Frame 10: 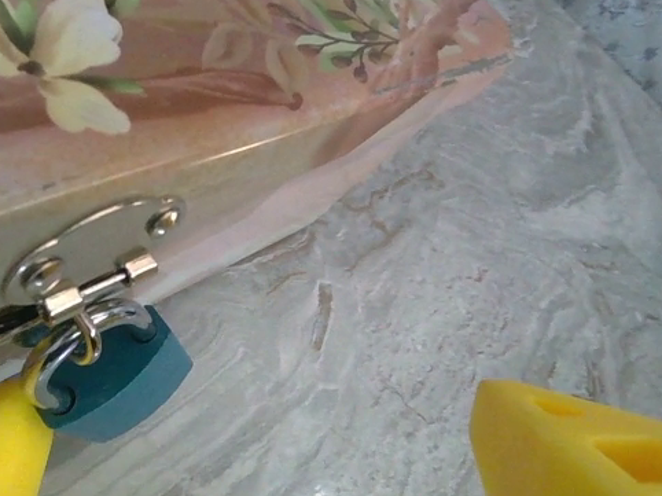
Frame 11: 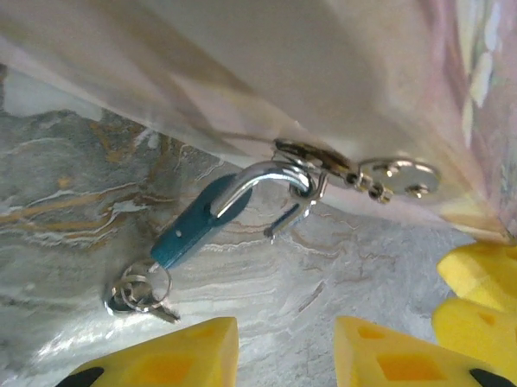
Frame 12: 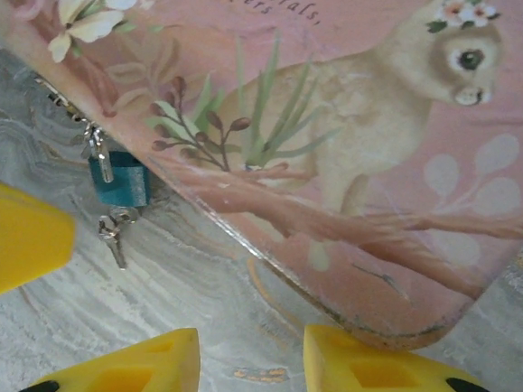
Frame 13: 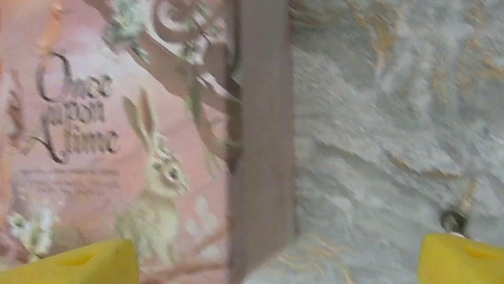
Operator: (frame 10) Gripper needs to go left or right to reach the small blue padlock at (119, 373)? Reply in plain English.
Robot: Aligning the TCP with the small blue padlock at (119, 373) requires a shift to the left.
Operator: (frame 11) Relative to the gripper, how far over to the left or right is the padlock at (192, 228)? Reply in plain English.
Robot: Measured sideways from the fingers, the position of the padlock at (192, 228) is 2.6 centimeters to the left.
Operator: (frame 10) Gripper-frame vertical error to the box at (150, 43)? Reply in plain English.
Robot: In the wrist view, the vertical jog that puts the tool tip in line with the box at (150, 43) is 6.1 centimeters up.
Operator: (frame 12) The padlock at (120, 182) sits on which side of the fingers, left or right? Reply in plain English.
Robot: Horizontally, the padlock at (120, 182) is offset from the gripper to the left.
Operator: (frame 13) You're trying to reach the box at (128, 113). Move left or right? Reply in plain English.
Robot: To bring the tool in line with the box at (128, 113), nudge it left.
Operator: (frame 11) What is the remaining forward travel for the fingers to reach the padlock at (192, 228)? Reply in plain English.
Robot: Along where the gripper points, the separation between its tips and the padlock at (192, 228) is 1.2 centimeters.
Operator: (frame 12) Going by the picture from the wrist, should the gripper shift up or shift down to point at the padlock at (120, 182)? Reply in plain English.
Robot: Aiming the end effector at the padlock at (120, 182) requires, in the camera image, a move up.
